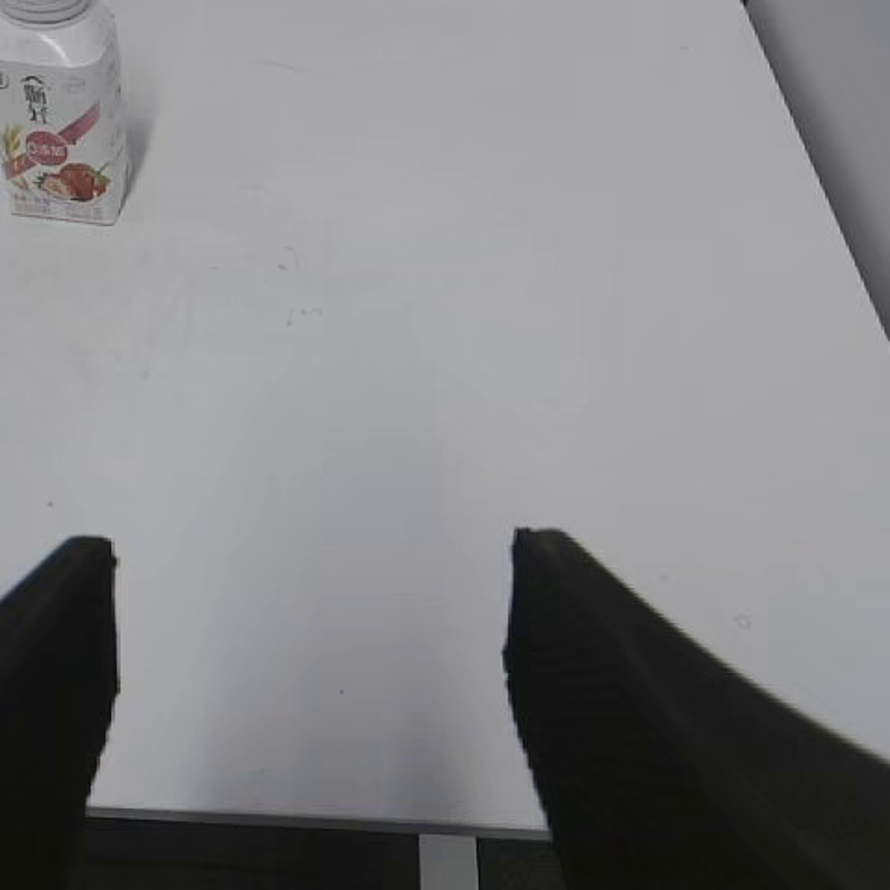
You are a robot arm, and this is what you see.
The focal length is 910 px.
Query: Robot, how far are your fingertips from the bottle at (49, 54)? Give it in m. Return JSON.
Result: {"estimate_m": 0.344}
